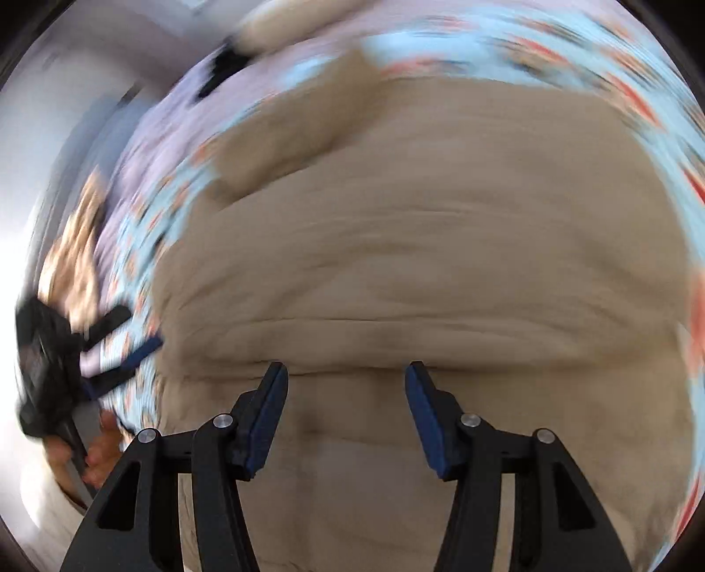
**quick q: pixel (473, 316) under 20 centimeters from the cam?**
yes

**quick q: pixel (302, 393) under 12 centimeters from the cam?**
no

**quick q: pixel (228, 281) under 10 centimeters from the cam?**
no

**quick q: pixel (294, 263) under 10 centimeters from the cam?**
no

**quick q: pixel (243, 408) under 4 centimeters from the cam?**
no

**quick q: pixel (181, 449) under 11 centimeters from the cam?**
yes

